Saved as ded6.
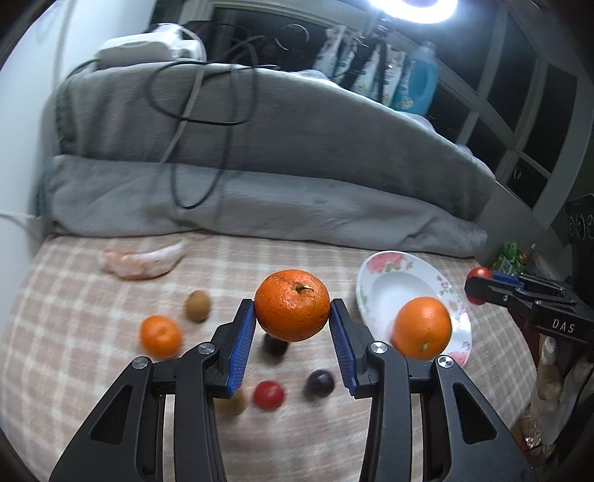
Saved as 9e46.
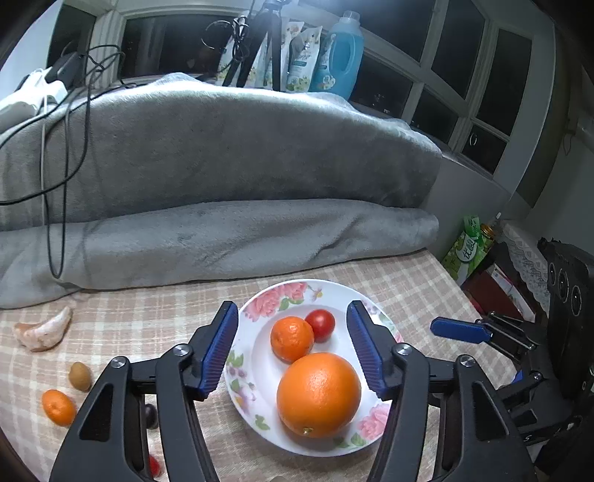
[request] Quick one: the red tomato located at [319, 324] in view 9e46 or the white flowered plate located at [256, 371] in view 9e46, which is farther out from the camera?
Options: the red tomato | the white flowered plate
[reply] the red tomato
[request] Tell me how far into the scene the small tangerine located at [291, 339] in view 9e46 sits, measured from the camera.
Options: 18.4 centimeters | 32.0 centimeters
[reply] 18.4 centimeters
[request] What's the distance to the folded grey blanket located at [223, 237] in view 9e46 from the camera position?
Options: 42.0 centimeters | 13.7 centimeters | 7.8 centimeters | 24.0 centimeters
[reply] 24.0 centimeters
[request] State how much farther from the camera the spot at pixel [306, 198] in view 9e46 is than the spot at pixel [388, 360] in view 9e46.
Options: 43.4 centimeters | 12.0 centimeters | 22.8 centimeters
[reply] 22.8 centimeters
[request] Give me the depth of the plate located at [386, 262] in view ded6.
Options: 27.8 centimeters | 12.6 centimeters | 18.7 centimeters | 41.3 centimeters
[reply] 27.8 centimeters
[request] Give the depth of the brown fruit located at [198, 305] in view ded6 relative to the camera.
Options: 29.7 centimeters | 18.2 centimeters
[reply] 18.2 centimeters
